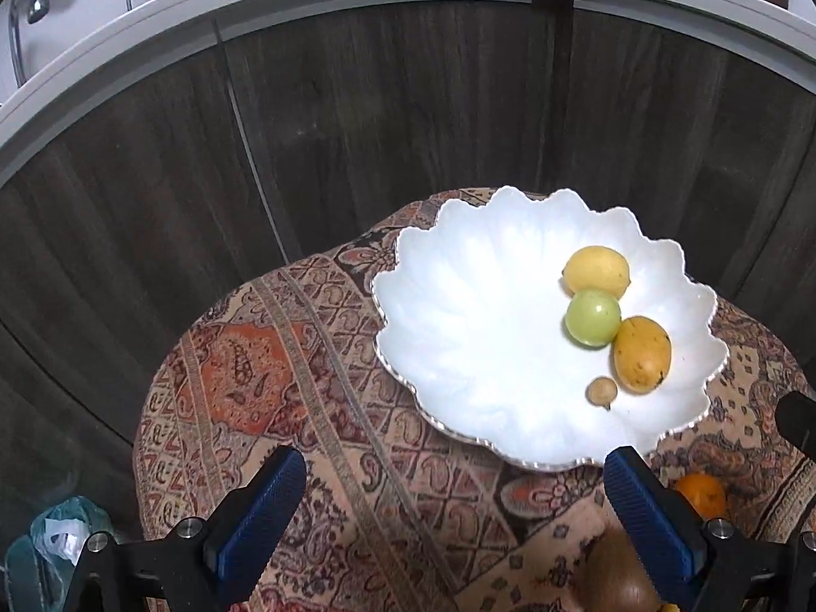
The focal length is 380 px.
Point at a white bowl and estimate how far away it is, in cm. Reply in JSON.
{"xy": [474, 301], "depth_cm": 34.5}
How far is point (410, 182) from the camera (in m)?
0.482
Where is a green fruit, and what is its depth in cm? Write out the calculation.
Location: (594, 310)
Endpoints: (582, 344), (603, 291)
Apparent size = √((603 - 582)² + (344 - 291)²) = 57 px
True size ≈ 4.7 cm
Depth = focal length · true size / apparent size = 380 · 4.7 / 57 = 31.3 cm
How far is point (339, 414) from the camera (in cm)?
28.6
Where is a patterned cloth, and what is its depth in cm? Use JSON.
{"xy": [420, 573], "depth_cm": 21.3}
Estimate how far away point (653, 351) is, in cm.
26.5
